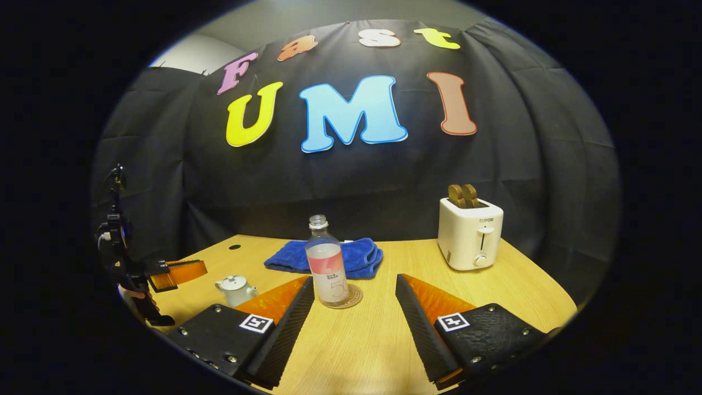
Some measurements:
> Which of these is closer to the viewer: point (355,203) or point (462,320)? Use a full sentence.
Out of point (355,203) and point (462,320), closest to the camera is point (462,320).
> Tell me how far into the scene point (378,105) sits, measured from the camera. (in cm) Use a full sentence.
The estimated depth of point (378,105) from the camera is 51.3 centimetres.
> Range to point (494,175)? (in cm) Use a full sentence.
The picture puts point (494,175) at a depth of 48.4 centimetres.
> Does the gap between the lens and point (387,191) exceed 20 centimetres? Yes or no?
Yes
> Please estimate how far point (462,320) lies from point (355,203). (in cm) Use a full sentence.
The distance separating point (462,320) and point (355,203) is roughly 54.9 centimetres.
